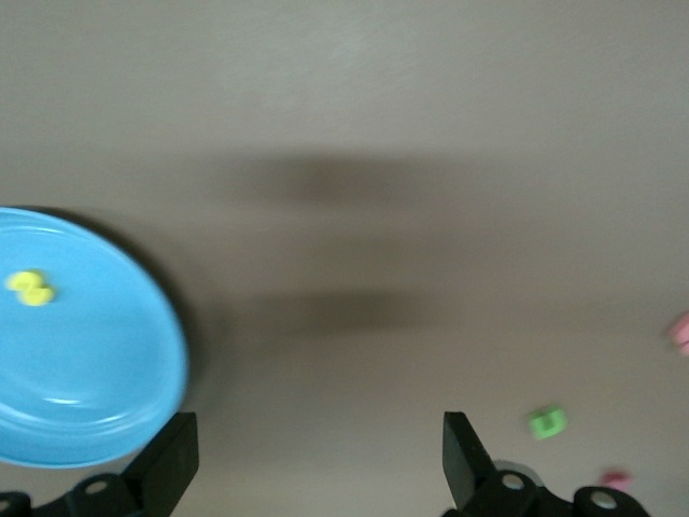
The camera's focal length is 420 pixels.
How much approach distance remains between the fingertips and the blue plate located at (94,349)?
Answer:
About 13.4 centimetres
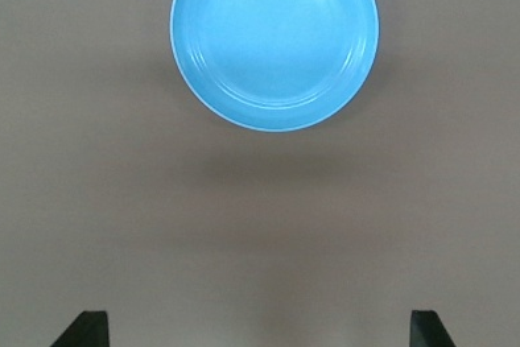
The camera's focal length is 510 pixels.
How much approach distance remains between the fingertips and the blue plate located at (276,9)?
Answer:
About 34.6 centimetres
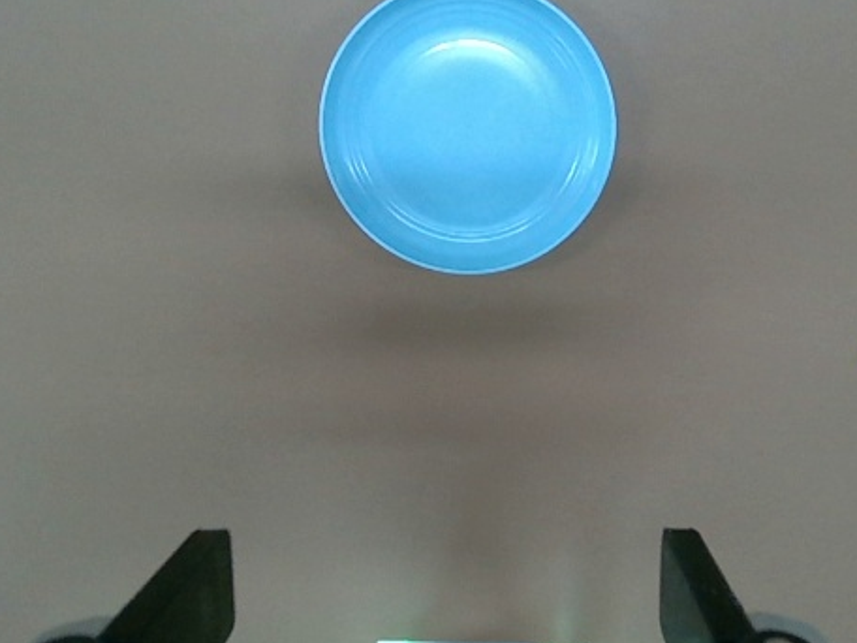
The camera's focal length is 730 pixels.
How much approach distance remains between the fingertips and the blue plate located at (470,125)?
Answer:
About 35.0 centimetres
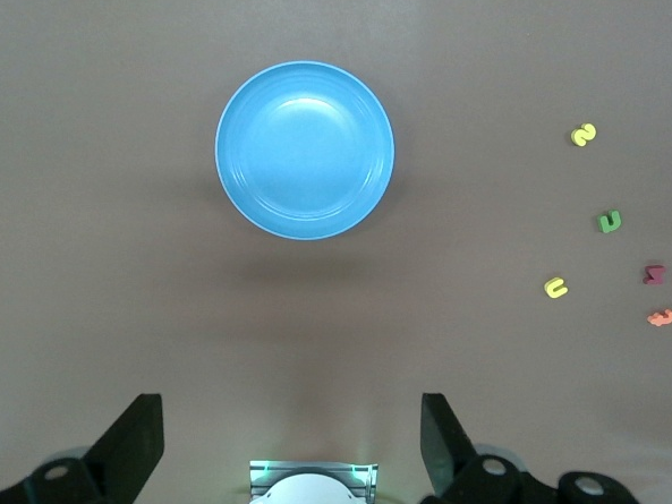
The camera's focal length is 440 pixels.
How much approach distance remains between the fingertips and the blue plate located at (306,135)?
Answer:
About 34.6 centimetres
